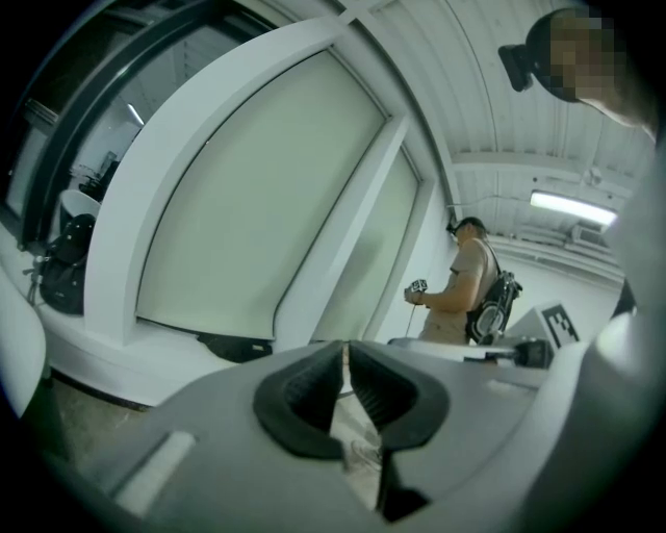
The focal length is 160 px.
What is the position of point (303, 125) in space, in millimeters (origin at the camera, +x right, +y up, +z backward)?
(-171, 745, -658)

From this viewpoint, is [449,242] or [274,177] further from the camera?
[449,242]

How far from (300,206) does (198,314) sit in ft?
2.396

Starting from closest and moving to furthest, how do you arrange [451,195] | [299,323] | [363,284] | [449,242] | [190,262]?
[190,262] → [299,323] → [363,284] → [451,195] → [449,242]

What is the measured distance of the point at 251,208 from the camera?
632 mm

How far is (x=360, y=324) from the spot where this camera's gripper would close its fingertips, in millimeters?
1222

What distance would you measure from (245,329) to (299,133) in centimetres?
106.3

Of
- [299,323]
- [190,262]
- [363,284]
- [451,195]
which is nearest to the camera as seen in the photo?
[190,262]

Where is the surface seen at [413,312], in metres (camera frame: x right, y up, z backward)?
(0.904, -0.545, -1.672)

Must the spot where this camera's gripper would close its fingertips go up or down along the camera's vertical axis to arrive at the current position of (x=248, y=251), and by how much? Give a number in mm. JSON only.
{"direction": "up", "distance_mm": 121}

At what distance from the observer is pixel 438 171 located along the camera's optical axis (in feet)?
4.711

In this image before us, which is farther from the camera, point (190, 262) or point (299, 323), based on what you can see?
point (299, 323)

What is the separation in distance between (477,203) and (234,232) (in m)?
2.525

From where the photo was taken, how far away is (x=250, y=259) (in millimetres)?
686

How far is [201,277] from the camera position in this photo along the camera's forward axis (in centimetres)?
55.7

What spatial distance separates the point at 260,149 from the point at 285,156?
0.126 m

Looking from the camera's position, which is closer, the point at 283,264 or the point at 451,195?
the point at 283,264

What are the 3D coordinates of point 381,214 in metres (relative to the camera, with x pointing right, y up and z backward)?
(0.353, 0.395, -1.155)

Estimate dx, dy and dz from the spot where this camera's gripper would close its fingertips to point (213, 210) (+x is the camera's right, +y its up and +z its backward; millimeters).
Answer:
(-511, 282, -423)

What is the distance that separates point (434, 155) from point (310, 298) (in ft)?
6.118

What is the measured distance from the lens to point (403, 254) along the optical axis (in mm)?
1366

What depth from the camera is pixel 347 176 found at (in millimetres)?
925

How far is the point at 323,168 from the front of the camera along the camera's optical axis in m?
0.805

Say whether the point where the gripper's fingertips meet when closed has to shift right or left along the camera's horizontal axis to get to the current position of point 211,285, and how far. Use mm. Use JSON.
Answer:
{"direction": "left", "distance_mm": 561}

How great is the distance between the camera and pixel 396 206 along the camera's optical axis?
128.0 centimetres

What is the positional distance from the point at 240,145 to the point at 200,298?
27.48 inches

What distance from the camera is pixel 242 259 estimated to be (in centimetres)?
66.4
